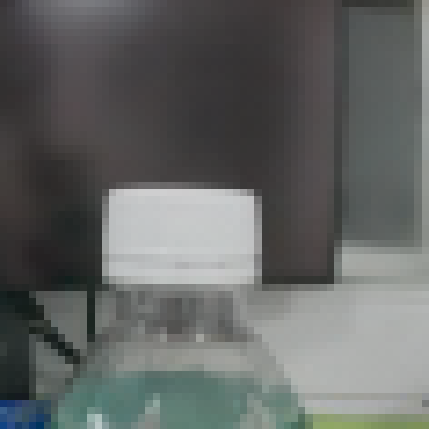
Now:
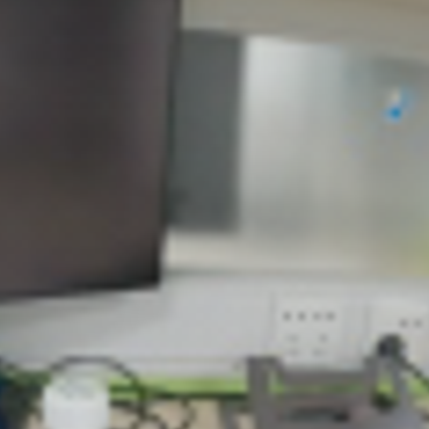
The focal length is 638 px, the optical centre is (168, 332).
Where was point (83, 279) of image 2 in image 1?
hidden
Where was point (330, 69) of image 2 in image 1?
out of view
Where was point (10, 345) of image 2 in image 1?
hidden
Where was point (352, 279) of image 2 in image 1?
out of view
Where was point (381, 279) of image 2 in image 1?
out of view
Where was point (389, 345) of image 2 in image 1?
out of view
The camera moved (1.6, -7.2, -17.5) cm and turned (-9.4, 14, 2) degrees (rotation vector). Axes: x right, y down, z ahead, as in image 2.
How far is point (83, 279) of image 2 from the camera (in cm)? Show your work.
Match in image 1: hidden, so can't triangulate
Depth by eye ≈ 61.9 cm
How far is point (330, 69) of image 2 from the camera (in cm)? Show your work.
Match in image 1: out of view, so can't triangulate
Depth by eye ≈ 65.6 cm
